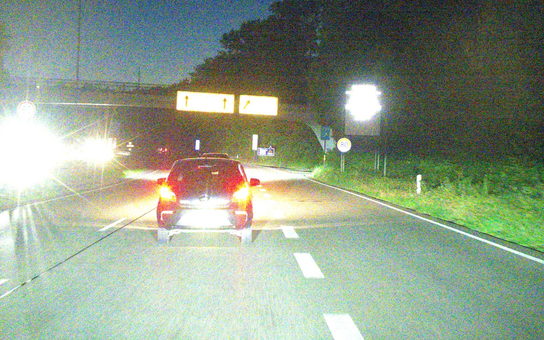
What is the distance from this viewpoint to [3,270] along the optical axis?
13.5m

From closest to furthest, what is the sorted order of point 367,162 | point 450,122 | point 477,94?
point 477,94 < point 450,122 < point 367,162

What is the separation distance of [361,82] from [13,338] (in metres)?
52.4

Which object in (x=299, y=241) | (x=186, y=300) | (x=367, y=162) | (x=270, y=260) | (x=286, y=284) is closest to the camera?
(x=186, y=300)

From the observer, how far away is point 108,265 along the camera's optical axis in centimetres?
1419

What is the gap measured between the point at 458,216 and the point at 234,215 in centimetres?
1023

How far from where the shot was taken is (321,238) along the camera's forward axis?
753 inches

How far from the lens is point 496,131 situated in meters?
32.5

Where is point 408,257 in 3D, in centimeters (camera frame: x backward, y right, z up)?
(-1559, 213, -135)

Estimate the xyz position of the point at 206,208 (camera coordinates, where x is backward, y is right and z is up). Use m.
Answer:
(-15.50, -1.01, -0.59)

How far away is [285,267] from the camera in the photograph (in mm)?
13970

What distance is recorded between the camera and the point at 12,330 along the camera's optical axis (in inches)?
350

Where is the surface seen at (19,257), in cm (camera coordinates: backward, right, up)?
(-1516, -383, -132)

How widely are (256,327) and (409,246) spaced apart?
8487 mm

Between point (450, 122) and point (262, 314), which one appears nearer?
point (262, 314)

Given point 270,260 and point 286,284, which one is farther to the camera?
point 270,260

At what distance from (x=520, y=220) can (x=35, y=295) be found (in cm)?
1149

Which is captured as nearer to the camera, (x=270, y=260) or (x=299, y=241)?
(x=270, y=260)

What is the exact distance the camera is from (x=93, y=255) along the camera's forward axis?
1546 cm

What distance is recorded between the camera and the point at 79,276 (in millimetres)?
12755

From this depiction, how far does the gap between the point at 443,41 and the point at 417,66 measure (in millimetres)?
4264

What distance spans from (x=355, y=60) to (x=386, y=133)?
6.85m

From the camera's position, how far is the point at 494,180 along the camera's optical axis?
100 ft
